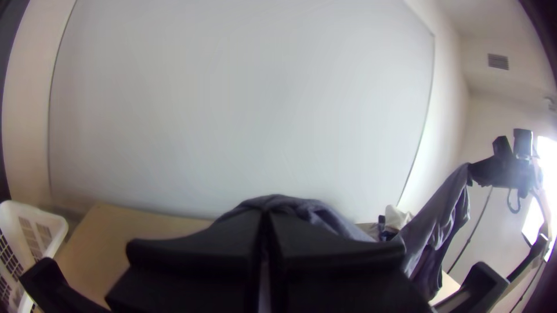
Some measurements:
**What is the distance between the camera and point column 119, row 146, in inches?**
21.6 in

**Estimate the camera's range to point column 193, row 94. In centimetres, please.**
57.4 cm

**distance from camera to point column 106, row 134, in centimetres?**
52.1 cm

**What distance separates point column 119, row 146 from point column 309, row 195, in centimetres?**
75.7 cm

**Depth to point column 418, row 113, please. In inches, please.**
34.6 in

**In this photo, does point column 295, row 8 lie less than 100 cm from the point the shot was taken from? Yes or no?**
Yes

